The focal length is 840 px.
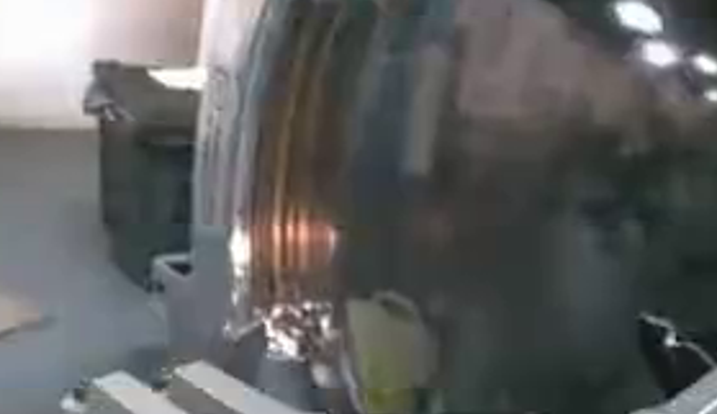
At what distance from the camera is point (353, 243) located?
18.58 inches

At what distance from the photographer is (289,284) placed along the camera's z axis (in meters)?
0.45

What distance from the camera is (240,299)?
43.3 centimetres

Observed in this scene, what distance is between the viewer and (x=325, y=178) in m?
0.46

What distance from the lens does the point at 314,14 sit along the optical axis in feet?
1.36

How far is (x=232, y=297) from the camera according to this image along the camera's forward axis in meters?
0.43

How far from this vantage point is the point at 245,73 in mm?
412

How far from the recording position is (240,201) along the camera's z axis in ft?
1.41
